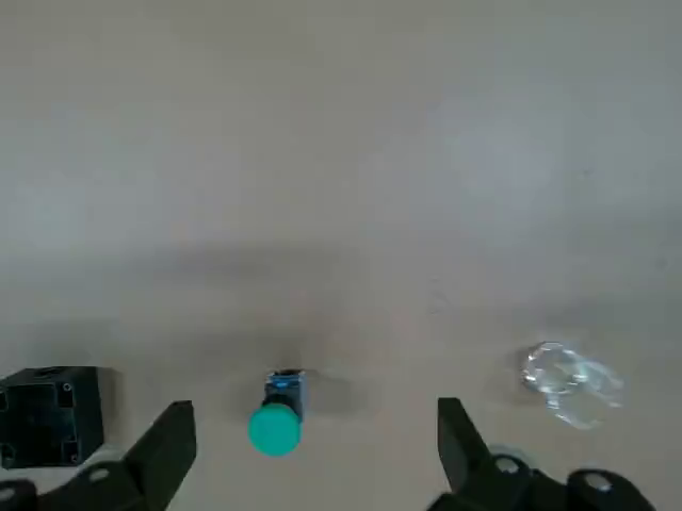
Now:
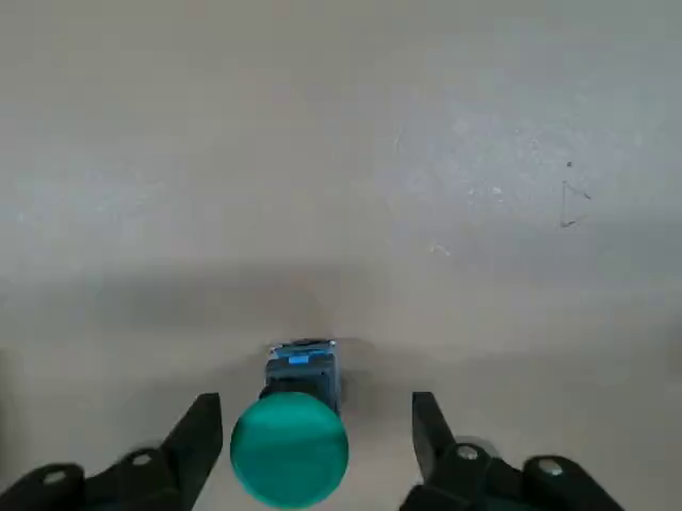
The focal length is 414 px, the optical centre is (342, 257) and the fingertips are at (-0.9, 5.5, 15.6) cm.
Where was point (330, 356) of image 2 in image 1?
[299, 383]
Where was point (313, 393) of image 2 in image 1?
[290, 405]
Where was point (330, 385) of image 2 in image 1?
[299, 402]
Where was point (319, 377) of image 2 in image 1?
[293, 395]
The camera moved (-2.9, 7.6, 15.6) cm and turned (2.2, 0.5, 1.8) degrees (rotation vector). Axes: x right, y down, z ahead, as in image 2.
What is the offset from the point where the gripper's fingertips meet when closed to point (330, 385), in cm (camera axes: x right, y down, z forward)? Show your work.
Match in image 1: (299, 402)
Lens distortion: small
With the camera's turn undone = (299, 402) rotated by (-2.2, -0.5, -1.8) degrees = (300, 422)
Parallax in y = 422 − 385 = 37 px
Pixels from centre = 422 − 257 = 165 px
Depth = (focal length × move down − pixels from centre × move ahead) / parallax = (414 × 7.6 − 165 × 15.6) / 37 = (3146.4 − 2574) / 37 = 572.4 / 37 = 15.5 cm
Right of the camera = (x − centre x) × depth / focal length = (330 − 342) × 15.5 / 414 = -0.4 cm
Down from the camera = (y − centre y) × depth / focal length = (385 − 257) × 15.5 / 414 = 4.8 cm
Offset = (right, down, depth) − fingertips = (-0.4, 4.8, 15.5) − (-0.9, 5.5, 15.6) = (0.5, -0.7, -0.1) cm
Between the fingers? yes
